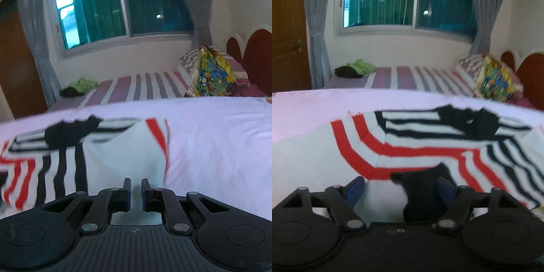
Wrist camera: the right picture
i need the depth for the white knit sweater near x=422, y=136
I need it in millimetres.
Depth: 247 millimetres.
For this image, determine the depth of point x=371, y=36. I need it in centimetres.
Close to 139.8 centimetres.
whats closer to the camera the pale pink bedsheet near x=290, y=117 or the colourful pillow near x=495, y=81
The pale pink bedsheet, it seems.
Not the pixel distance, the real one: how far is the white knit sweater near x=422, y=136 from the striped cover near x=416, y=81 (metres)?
Estimated: 1.089 metres.
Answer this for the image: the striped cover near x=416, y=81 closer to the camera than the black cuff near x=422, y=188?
No
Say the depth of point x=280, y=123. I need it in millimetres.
Roughly 246 millimetres from the viewpoint.
